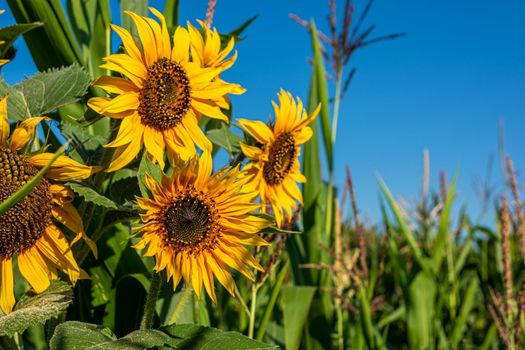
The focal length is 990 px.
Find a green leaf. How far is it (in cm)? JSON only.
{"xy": [322, 93], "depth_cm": 141.2}
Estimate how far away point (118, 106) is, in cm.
86.8
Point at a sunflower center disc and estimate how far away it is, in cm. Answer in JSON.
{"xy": [164, 95], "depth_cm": 89.6}
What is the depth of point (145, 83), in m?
0.897
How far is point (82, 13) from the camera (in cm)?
119.5
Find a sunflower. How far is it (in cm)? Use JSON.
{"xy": [160, 94], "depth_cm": 89.5}
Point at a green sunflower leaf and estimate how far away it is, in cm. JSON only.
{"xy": [54, 88], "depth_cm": 91.5}
